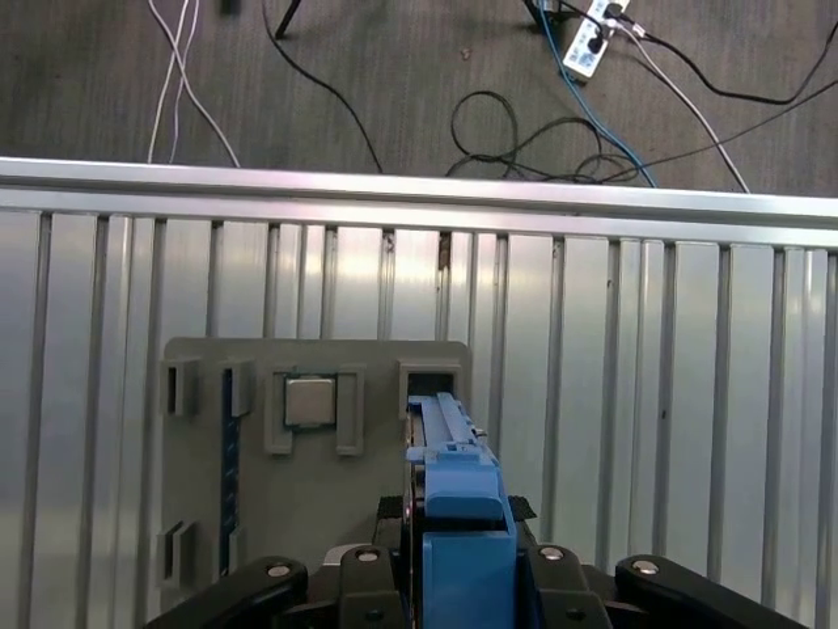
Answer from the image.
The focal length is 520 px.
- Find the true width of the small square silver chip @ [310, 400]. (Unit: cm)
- 3.1 centimeters
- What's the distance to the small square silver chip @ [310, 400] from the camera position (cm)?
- 34.3 centimeters
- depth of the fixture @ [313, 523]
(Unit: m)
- 0.350 meters
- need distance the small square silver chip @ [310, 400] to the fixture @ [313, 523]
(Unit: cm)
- 8.5 centimeters
